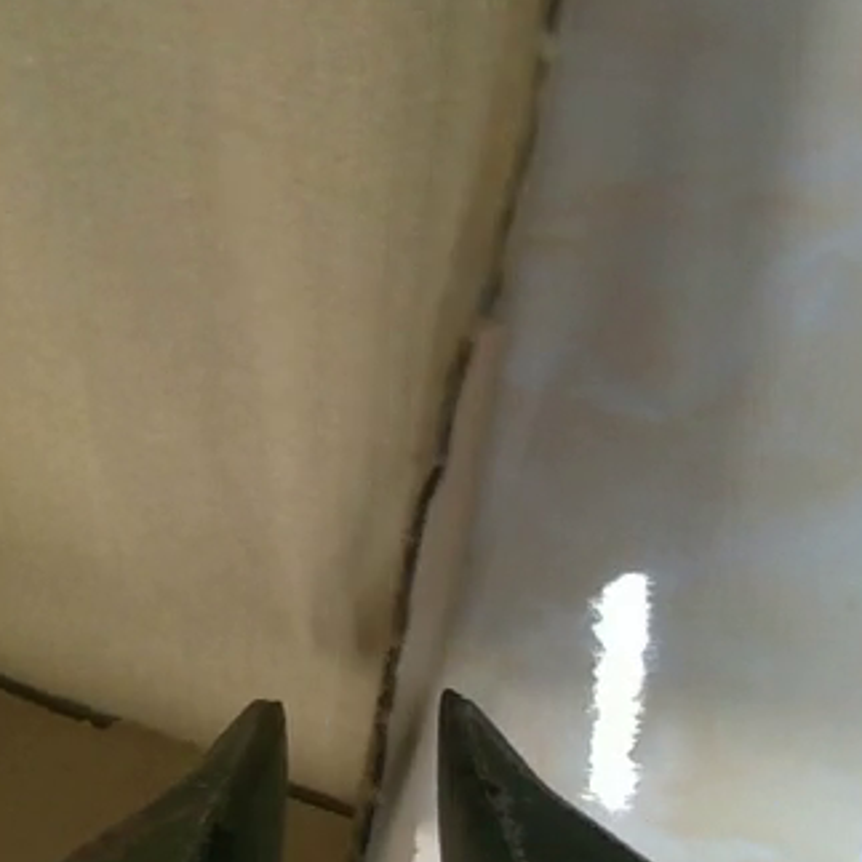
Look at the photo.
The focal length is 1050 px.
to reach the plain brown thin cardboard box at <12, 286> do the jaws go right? No
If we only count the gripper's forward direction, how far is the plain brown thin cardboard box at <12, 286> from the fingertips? 35 mm
